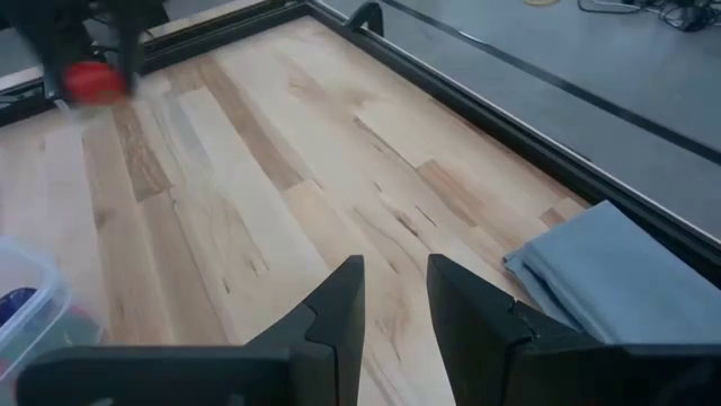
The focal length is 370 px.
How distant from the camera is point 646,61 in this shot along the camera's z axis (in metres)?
1.951

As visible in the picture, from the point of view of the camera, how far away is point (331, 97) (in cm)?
48.2

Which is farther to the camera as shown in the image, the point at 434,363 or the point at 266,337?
the point at 434,363

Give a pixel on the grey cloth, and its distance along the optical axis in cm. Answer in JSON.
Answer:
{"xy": [615, 271], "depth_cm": 26.4}

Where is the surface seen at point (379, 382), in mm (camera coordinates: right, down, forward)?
(11, 122, 251)

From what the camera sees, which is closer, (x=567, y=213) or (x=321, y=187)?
(x=567, y=213)

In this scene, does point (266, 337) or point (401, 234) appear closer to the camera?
point (266, 337)

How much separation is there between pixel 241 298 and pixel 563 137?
1.696 metres

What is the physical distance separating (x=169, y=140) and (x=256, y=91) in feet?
0.433

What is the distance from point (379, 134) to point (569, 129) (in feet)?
5.119

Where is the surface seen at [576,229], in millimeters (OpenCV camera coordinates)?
(168, 19, 286)

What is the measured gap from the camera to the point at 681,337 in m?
0.235

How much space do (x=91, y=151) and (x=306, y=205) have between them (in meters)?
0.311

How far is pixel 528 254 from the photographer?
0.276 m

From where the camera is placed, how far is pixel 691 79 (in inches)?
71.27

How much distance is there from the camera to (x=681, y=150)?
1503 mm

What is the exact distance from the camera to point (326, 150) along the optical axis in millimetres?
414

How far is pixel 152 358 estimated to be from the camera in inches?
1.39
